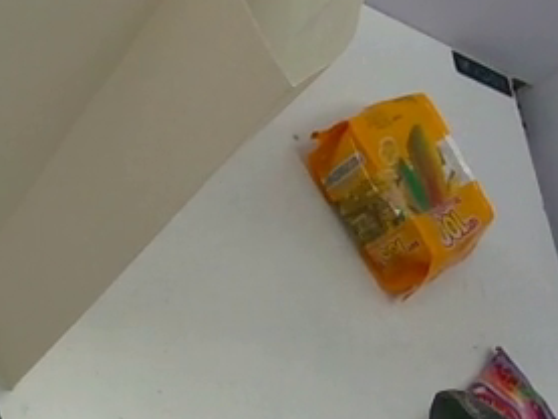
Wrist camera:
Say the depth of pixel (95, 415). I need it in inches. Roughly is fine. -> around 19 in
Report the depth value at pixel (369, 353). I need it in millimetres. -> around 676 mm
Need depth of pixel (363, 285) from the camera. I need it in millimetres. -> around 711 mm
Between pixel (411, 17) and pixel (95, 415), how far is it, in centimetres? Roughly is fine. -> around 65 cm
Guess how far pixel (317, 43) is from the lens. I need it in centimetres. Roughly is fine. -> around 31 cm
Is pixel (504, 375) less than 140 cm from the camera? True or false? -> true
